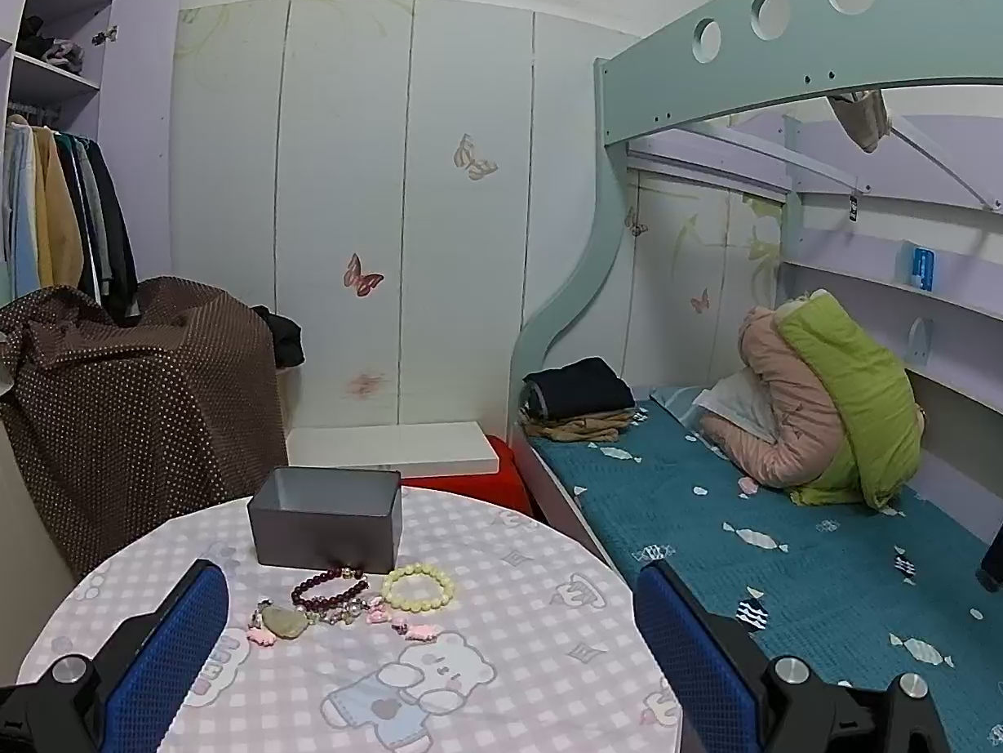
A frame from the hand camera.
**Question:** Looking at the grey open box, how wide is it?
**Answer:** 14.8 cm.

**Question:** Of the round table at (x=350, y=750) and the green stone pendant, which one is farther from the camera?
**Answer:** The green stone pendant.

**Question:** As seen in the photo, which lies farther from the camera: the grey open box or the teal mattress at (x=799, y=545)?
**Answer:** The teal mattress.

